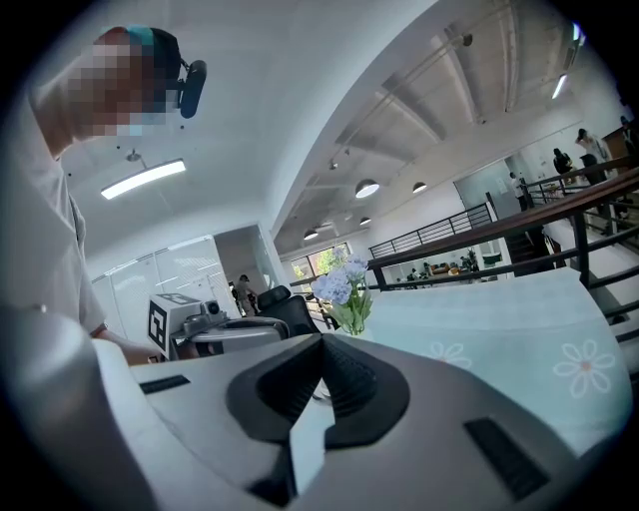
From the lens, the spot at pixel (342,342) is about 9 centimetres away.
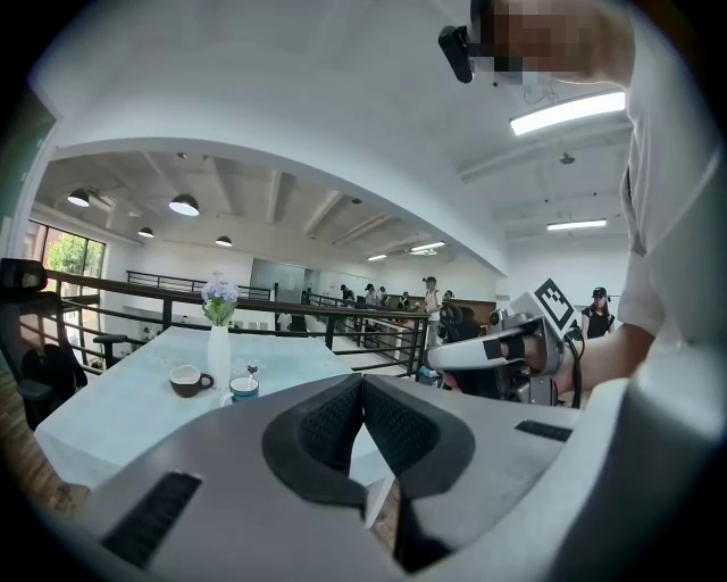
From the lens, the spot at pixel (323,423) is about 7 centimetres away.
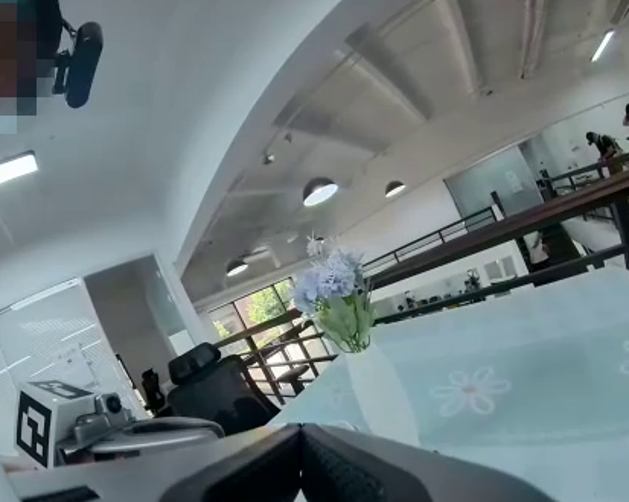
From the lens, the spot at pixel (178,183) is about 215 centimetres away.
